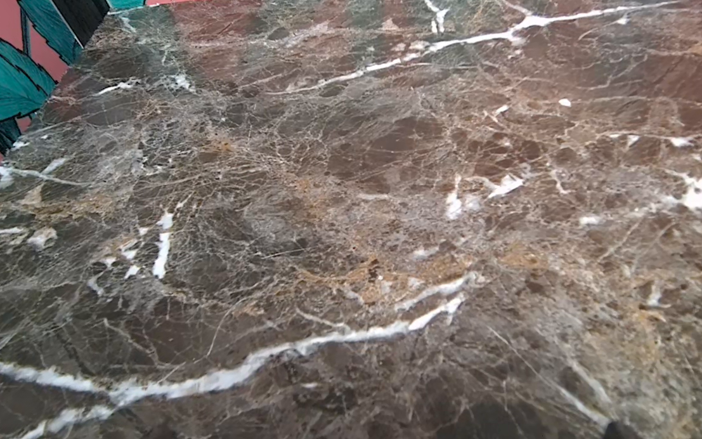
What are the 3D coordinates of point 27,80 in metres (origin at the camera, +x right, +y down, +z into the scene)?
(-0.268, -0.109, 0.375)

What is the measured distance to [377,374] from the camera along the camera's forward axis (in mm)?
171

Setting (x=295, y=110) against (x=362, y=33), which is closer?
(x=295, y=110)

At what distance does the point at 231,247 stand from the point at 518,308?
5.47 inches

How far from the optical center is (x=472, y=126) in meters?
0.242

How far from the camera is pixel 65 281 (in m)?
0.225

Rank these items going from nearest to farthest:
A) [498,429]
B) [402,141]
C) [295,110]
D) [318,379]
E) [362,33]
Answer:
[498,429], [318,379], [402,141], [295,110], [362,33]

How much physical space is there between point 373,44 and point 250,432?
9.62 inches

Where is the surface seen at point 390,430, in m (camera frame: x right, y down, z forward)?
(0.015, 0.072, 0.159)

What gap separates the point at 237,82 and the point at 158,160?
7.7 cm

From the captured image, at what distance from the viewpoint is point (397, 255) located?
0.201m

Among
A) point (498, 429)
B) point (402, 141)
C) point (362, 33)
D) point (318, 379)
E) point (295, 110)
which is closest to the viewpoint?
point (498, 429)

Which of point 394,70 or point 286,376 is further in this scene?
point 394,70

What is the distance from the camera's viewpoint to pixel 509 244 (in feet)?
0.636

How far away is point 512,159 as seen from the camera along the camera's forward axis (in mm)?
223

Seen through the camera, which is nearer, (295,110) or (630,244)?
(630,244)

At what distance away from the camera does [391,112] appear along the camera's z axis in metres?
0.260

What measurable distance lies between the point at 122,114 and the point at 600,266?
30.3 cm

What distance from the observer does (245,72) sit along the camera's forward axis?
31.0 cm

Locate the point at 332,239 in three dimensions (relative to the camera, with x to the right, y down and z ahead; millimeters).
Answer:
(-8, 9, 212)

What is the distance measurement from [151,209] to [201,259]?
0.051 m

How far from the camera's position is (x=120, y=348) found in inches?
7.78

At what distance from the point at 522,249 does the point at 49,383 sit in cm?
21.2
